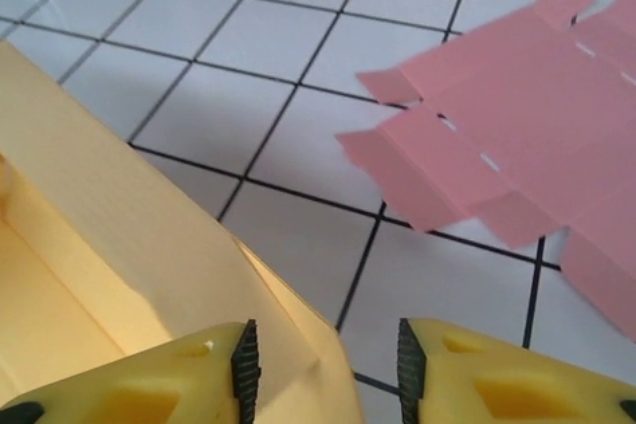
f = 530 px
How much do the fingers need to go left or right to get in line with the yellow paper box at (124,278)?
5.5 cm left

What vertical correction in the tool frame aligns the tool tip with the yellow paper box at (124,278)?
2.2 cm down

